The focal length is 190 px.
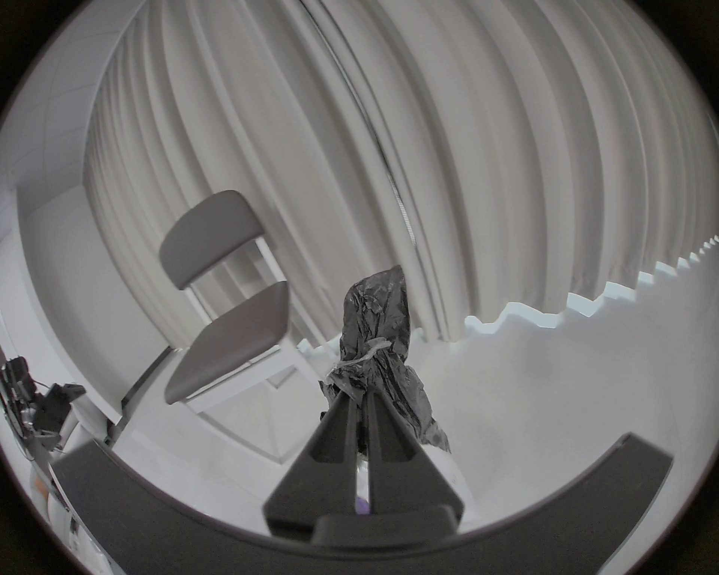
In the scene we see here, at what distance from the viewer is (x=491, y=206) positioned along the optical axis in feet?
1.429

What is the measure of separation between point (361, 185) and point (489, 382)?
2.324ft

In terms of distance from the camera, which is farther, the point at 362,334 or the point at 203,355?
the point at 203,355

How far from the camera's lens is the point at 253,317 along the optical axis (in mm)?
431

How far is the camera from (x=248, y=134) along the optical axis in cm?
44.7

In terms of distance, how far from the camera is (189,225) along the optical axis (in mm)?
501

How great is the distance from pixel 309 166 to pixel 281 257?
37.2 cm

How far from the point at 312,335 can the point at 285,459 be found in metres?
0.523

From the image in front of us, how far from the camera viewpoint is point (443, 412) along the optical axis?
1.550ft

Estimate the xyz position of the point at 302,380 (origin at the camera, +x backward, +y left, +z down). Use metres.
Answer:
(-0.815, 0.258, 0.426)

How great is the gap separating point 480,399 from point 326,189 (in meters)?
0.744

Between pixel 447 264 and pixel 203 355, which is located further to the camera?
pixel 447 264

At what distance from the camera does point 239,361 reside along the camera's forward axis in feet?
1.042

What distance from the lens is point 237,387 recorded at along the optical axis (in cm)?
34.9

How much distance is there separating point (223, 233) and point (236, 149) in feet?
1.127

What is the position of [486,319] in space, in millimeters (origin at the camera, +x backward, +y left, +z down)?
(-619, -465, 113)

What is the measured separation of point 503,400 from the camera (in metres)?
0.412

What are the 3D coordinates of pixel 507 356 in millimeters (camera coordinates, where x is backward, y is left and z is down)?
(-508, -485, 223)

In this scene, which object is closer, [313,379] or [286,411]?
[313,379]

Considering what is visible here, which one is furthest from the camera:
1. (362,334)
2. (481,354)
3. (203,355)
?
(481,354)

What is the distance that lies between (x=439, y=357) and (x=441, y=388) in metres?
0.126

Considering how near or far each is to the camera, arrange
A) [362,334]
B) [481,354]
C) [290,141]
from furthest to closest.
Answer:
[481,354]
[290,141]
[362,334]

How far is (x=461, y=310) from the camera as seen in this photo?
59.1 cm
